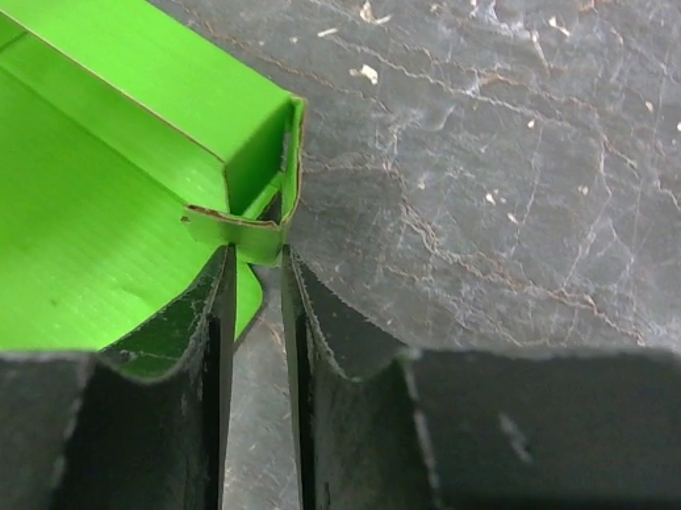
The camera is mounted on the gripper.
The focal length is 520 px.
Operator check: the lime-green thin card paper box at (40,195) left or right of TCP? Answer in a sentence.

The lime-green thin card paper box at (40,195) lies to the gripper's left.

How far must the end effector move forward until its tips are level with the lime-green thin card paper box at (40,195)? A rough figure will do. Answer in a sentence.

Projected onto the approach axis, the distance from the fingertips to the lime-green thin card paper box at (40,195) comes to 39 millimetres.

